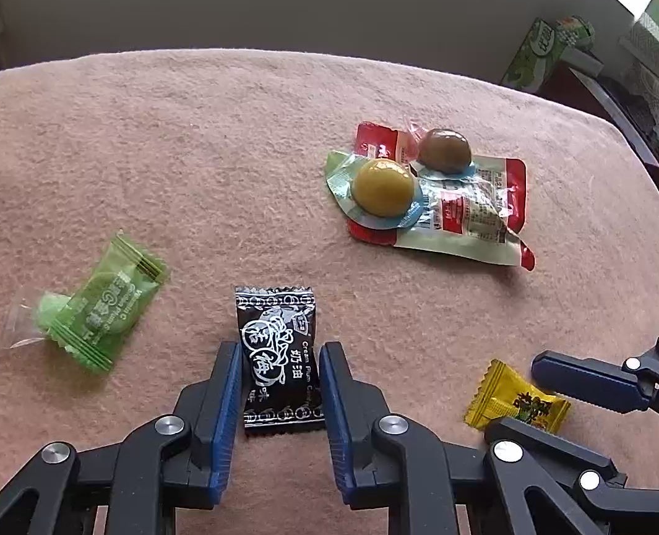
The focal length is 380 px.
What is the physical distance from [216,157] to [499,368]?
15.3 cm

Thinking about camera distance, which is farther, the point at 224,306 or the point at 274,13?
the point at 274,13

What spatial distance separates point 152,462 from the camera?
6.2 centimetres

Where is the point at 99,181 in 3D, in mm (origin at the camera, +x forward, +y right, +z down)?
(141, -100, -38)

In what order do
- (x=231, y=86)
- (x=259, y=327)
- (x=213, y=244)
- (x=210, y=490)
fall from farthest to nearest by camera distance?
(x=231, y=86) > (x=213, y=244) > (x=259, y=327) > (x=210, y=490)

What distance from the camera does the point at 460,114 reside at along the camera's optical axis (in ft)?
0.808

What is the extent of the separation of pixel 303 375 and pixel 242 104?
0.486 feet

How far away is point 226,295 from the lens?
0.439ft

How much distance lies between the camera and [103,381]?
0.345 ft

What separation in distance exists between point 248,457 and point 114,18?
0.688m

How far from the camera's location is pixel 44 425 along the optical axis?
0.294ft

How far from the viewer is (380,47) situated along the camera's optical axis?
0.686 m

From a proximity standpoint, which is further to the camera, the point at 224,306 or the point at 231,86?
the point at 231,86

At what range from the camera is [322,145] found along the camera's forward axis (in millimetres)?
188

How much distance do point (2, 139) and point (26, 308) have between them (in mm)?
108

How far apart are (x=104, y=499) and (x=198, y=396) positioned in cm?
3.6

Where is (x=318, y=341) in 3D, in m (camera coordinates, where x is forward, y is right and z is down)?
(0.135, -0.004, 0.026)

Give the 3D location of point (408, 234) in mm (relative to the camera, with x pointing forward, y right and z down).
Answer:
(168, 36, -15)

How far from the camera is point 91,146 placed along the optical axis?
0.149 meters

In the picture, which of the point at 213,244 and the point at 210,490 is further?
the point at 213,244

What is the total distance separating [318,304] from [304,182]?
6.0 cm

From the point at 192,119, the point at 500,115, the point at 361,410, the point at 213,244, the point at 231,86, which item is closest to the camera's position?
the point at 361,410

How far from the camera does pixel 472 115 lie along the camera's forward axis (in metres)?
0.251
